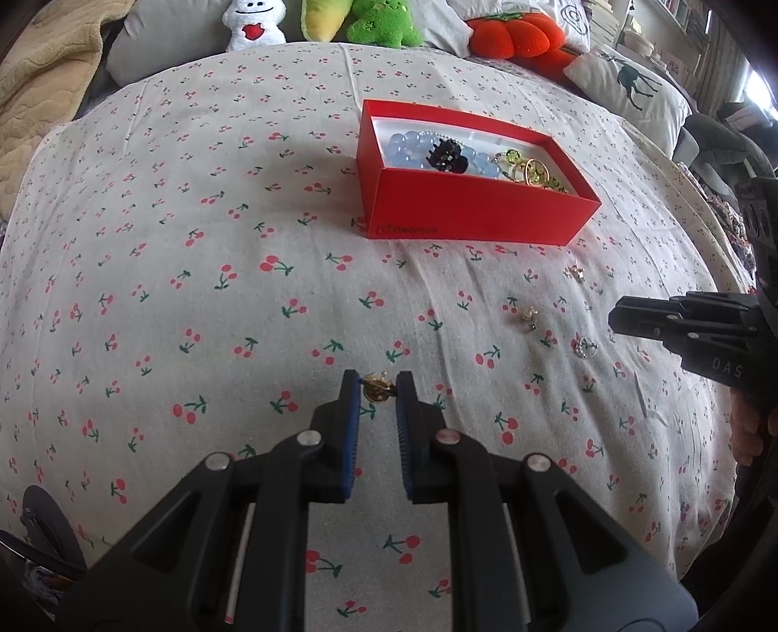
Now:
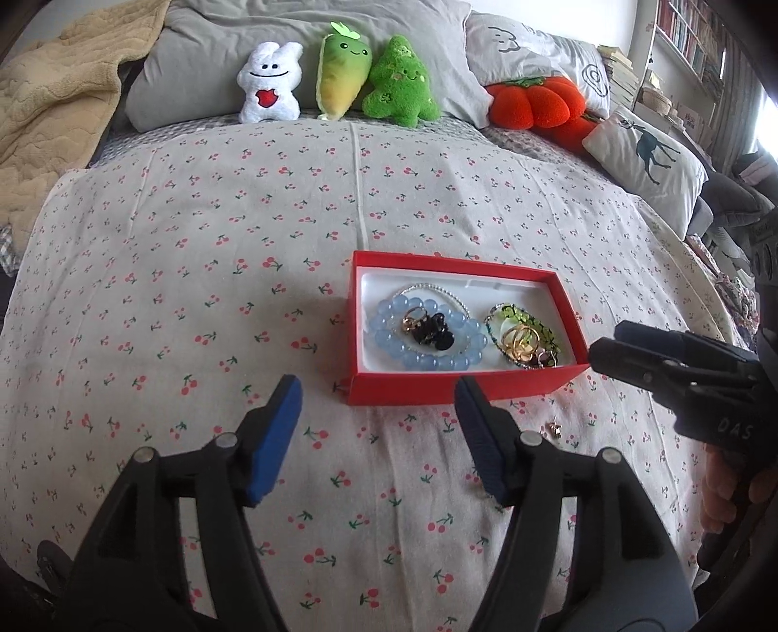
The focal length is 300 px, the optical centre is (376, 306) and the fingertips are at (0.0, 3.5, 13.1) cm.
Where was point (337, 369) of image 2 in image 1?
[353, 207]
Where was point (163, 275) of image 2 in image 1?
[164, 165]
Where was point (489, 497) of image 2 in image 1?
[532, 331]
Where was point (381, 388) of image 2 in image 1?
[409, 191]
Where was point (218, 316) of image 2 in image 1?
[224, 180]
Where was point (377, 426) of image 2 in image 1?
[402, 253]
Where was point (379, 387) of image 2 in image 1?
[406, 190]
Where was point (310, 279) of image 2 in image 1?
[317, 144]
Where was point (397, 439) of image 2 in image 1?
[426, 264]
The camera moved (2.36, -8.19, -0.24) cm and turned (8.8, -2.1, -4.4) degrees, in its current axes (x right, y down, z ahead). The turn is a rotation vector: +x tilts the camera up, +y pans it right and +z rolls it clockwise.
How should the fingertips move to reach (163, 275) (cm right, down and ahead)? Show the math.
Same point in image 1: (164, 165)
Lens distortion: too large to triangulate
Depth ≈ 22.9 cm
Right of the camera ≈ -20.0 cm
Down from the camera ≈ -2.9 cm
From the fingertips = (right, down, depth) - fingertips = (-20.0, -2.9, 22.9) - (0.0, 3.5, 13.1) = (-20.0, -6.4, 9.8) cm
Between the fingers? no
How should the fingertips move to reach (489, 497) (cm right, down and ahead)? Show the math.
Same point in image 1: (532, 331)
Lens distortion: too large to triangulate
Depth ≈ 16.1 cm
Right of the camera ≈ 7.6 cm
Down from the camera ≈ 12.8 cm
From the fingertips = (right, down, depth) - fingertips = (7.6, 12.8, 16.1) - (0.0, 3.5, 13.1) = (7.6, 9.3, 3.0) cm
Between the fingers? no
